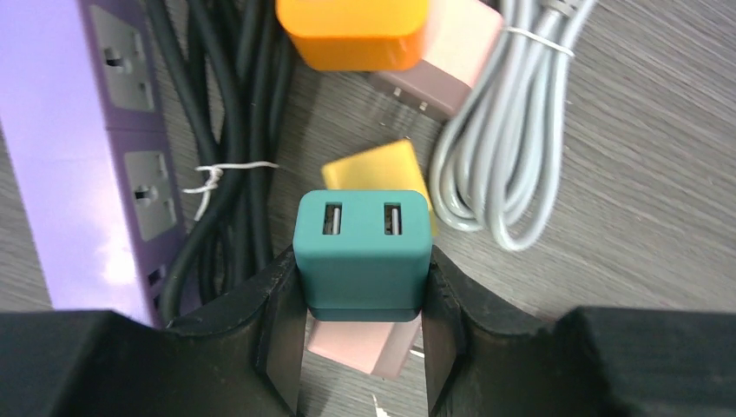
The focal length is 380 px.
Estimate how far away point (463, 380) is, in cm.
7.5
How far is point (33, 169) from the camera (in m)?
0.12
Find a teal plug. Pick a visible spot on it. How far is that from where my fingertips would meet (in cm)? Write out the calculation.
Where the fingertips would meet: pixel (361, 256), depth ~ 14.9 cm
Teal plug: pixel (364, 230), depth ~ 10.8 cm
Forward = object depth - fingertip depth = 10.8 - 14.9 = -4.1 cm
Right of the fingertips ~ 0.1 cm
Down from the fingertips ~ -1.2 cm
Total distance = sqrt(forward**2 + right**2 + down**2) = sqrt((-4.1)**2 + 0.1**2 + (-1.2)**2) = 4.3 cm
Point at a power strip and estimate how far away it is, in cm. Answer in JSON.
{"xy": [80, 102], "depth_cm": 11.8}
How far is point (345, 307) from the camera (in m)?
0.12
